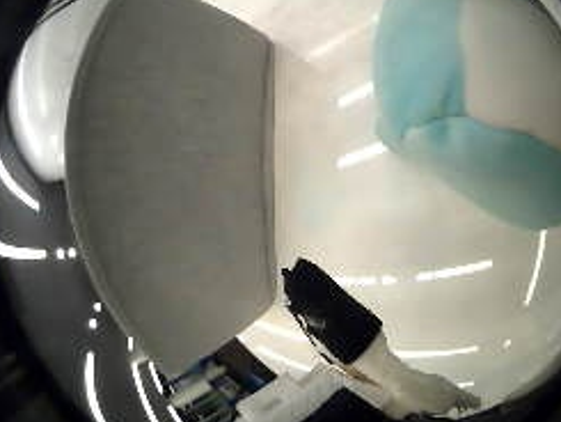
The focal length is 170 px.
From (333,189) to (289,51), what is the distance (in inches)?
5.49

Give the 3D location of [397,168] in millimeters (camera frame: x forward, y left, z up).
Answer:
(97, -78, 27)

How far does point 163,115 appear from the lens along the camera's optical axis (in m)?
0.085

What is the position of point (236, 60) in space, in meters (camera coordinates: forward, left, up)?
(0.108, 0.040, 0.120)

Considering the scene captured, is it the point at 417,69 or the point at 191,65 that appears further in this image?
the point at 191,65

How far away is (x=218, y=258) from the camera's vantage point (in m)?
0.142

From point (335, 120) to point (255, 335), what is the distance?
1.319 ft

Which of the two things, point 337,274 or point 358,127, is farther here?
point 337,274

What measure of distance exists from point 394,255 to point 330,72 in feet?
0.506

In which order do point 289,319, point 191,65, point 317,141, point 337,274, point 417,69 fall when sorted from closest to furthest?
1. point 417,69
2. point 191,65
3. point 317,141
4. point 337,274
5. point 289,319

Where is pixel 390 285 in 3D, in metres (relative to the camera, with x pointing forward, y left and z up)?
(0.121, -0.088, -0.065)

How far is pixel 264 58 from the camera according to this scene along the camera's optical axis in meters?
0.126

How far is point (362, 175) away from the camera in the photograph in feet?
0.376

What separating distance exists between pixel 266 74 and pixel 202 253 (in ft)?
0.550

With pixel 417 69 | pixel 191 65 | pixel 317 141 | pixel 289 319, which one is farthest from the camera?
pixel 289 319

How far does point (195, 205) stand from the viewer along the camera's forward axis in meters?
0.118

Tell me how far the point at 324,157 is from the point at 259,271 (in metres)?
0.136

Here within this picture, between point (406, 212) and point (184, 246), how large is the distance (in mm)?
158

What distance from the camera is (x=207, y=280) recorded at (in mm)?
137

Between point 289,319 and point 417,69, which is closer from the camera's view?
point 417,69

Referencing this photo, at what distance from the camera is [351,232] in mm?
133

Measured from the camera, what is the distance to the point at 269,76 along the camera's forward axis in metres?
0.137

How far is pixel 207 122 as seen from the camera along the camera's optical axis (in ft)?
0.356
